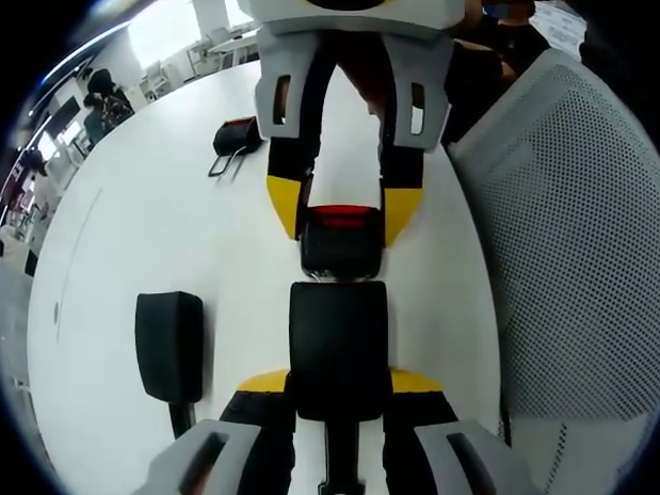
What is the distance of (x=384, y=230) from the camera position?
0.14m

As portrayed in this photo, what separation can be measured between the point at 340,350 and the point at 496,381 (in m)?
0.12

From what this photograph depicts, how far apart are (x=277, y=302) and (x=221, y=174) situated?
0.14 m

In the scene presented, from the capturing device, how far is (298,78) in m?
0.09

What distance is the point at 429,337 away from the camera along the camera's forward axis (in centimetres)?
12.2

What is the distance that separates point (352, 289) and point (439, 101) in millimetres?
106

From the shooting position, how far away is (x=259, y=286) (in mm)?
143

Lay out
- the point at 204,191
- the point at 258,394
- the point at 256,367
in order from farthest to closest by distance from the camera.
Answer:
the point at 204,191, the point at 256,367, the point at 258,394

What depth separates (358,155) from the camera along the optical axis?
0.19 m

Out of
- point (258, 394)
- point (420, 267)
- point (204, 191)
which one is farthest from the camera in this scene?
point (204, 191)

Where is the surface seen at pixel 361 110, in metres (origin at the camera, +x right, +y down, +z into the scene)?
(0.037, -0.165, 0.233)

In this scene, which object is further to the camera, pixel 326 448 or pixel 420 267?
pixel 420 267

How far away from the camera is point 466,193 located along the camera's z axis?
0.19 metres

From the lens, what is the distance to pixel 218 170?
0.20m

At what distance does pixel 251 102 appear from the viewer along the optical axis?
26.9 centimetres

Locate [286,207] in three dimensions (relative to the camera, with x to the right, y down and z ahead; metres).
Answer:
(-0.027, -0.025, 0.135)

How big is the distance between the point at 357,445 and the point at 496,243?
18.3cm

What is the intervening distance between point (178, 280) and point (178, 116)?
34.3 cm

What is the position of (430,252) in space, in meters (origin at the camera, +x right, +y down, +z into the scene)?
(0.070, 0.003, 0.148)

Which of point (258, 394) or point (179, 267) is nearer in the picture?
point (258, 394)

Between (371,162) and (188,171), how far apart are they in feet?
0.64

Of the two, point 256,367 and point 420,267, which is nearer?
point 256,367

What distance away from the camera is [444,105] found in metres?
0.09
